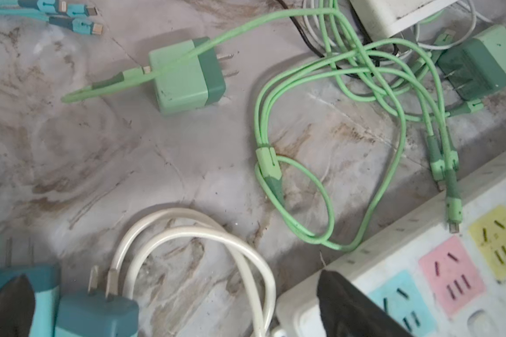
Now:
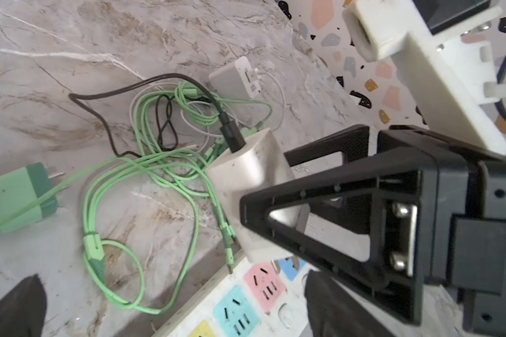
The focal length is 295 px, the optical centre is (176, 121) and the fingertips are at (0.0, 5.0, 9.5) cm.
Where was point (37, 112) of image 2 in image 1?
out of view
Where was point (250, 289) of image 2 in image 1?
[476, 245]
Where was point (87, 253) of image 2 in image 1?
[262, 167]
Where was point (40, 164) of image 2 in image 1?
[209, 41]
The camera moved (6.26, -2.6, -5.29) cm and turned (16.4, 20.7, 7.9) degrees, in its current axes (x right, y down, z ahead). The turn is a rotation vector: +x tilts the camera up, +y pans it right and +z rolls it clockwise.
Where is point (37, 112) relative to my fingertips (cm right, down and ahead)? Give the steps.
In image 1: out of view, so can't triangulate
Depth by eye ≈ 31.0 cm
Right of the camera = (x - centre x) × depth / focal length = (37 - 176) × 31.0 / 295 = -14.6 cm
Down from the camera = (y - centre y) × depth / focal length = (112 - 121) × 31.0 / 295 = -0.9 cm
From the fingertips = (right, down, depth) - fingertips = (-14.6, -0.9, 31.0) - (0.0, 5.0, 9.5) = (-14.6, -5.9, 21.5) cm
If I closed now, would that point be between the fingertips? no
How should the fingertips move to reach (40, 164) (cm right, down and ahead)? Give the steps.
In image 1: (209, 41)
Lens distortion: small
With the camera's turn undone = (209, 41) rotated by (-16.4, -20.7, -7.9) degrees = (96, 131)
Disparity in x = 96 - 40 = 56 px
Pixels from centre = 96 - 176 = -80 px
Depth = (focal length × move right - pixels from centre × move ahead) / disparity = (295 × 6.26 - (-80) × (-5.29)) / 56 = (1846.7 - 423.2) / 56 = 1423.5 / 56 = 25.4 cm
Right of the camera ≈ -11.7 cm
Down from the camera ≈ 3.5 cm
From the fingertips = (right, down, depth) - fingertips = (-11.7, 3.5, 25.4) - (0.0, 5.0, 9.5) = (-11.7, -1.5, 15.9) cm
If I closed now, would that point be between the fingertips? no
